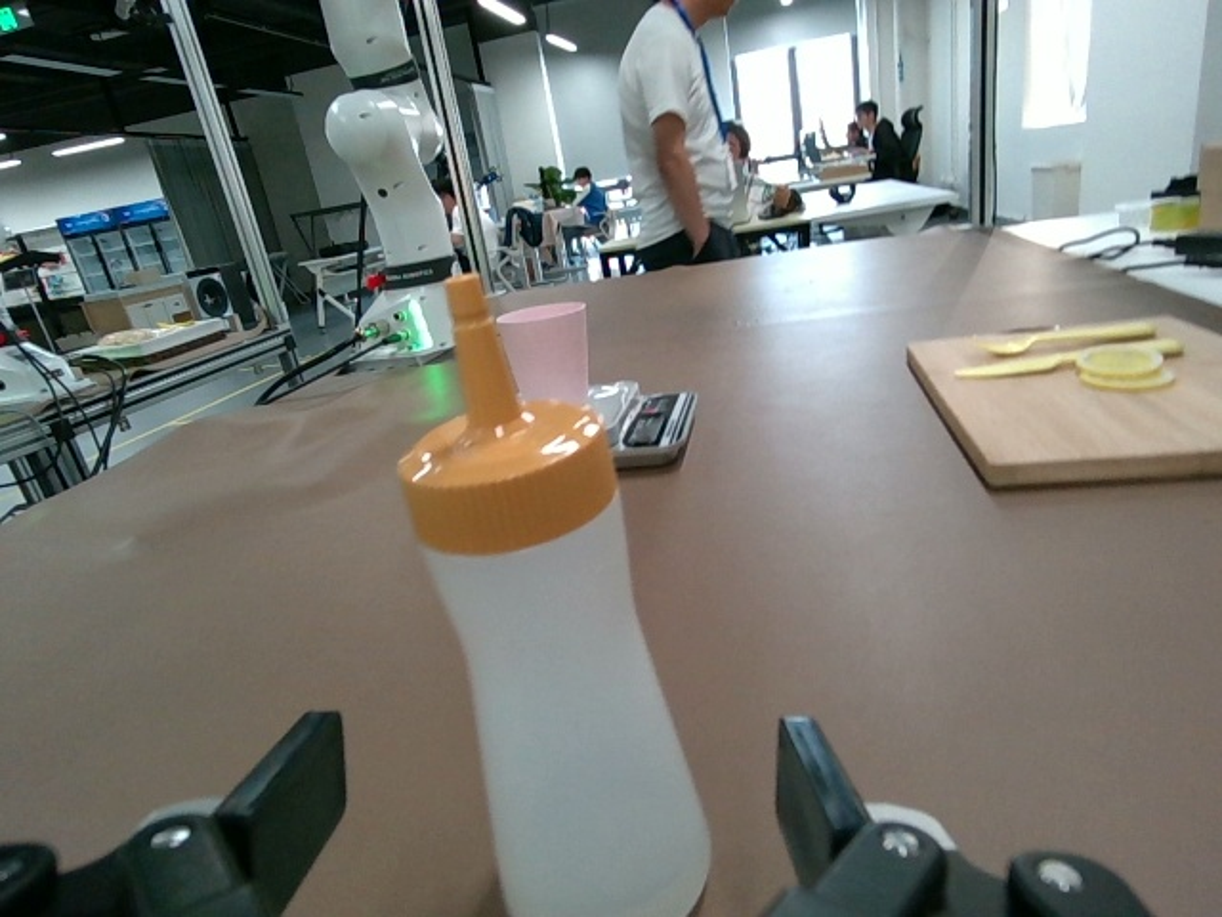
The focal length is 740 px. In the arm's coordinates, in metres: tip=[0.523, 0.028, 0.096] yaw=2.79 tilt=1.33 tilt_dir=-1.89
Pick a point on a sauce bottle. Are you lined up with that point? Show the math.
Sauce bottle: pixel (545, 669)
Where the gripper would land, going straight down: below the picture
Error right in the picture ~ -0.007 m
Error up in the picture ~ 0.022 m
Picture right, in the arm's axes = (cos(yaw), sin(yaw)) = (cos(2.79), sin(2.79)) = (-0.939, 0.344)
Picture up, in the arm's axes = (-sin(yaw), cos(yaw)) = (-0.344, -0.939)
Move = error right * picture right + error up * picture up = -0.007 * (-0.939, 0.344) + 0.022 * (-0.344, -0.939) = (-0.001, -0.023) m
Target = tip + move = (0.523, 0.028) + (-0.001, -0.023) = (0.522, 0.005) m
Distance to move = sqrt((-0.001)**2 + (-0.023)**2) = 0.023 m
Lined up (within 0.02 m)? 0.023 >= 0.02, so no
